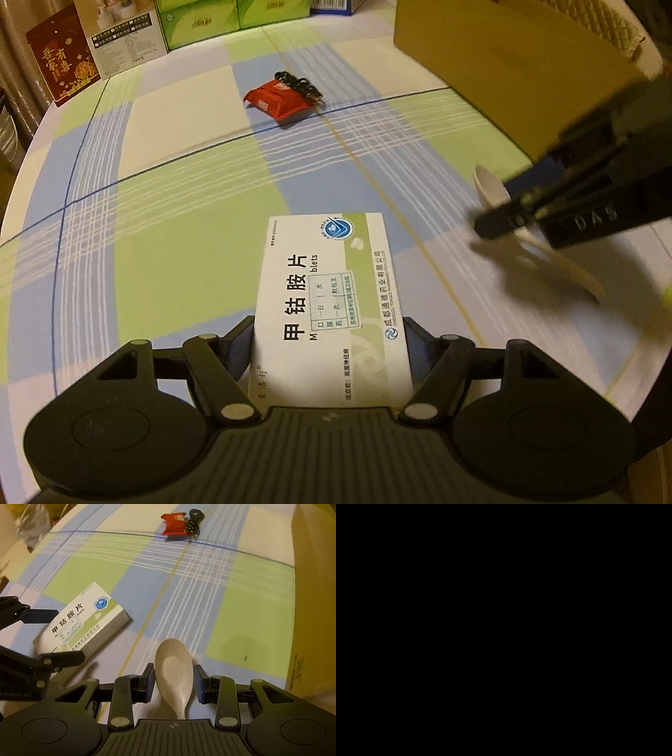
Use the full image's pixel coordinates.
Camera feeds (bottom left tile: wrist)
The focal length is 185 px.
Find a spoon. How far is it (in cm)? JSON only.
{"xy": [175, 670], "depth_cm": 13.8}
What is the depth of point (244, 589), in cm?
21.1
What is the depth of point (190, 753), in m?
0.044
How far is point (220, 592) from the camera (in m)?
0.213
